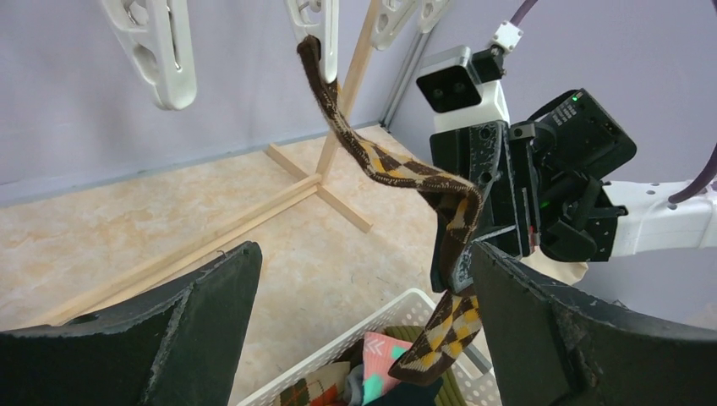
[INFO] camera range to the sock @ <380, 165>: 19.6 centimeters.
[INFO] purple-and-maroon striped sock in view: No.
